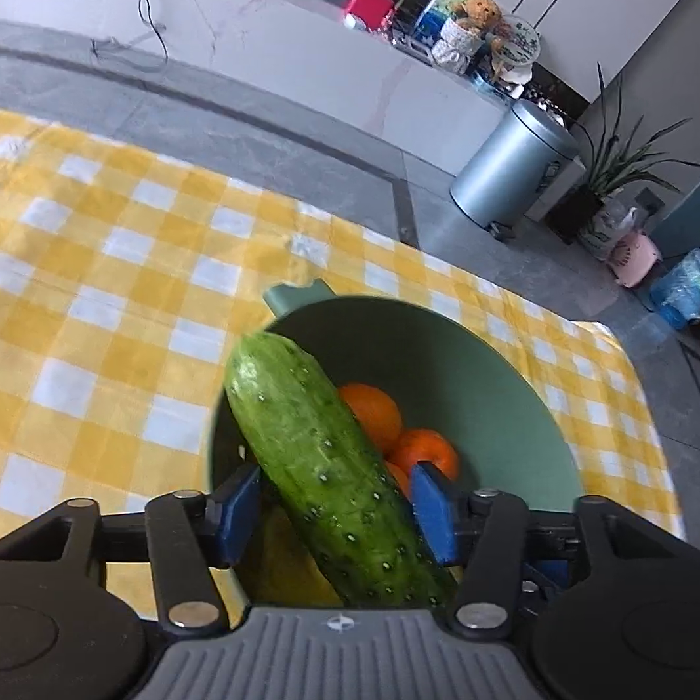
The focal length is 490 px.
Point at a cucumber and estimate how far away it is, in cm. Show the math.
Location: (338, 493)
Endpoints: (283, 505), (376, 450)
Apparent size = sqrt((376 - 283)**2 + (505 - 450)**2) = 108 px
Real size ~ 3.5 cm
Depth = focal length * real size / apparent size = 490 * 3.5 / 108 = 15.9 cm
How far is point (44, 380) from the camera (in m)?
0.219
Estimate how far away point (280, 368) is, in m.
0.158
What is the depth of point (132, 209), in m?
0.309
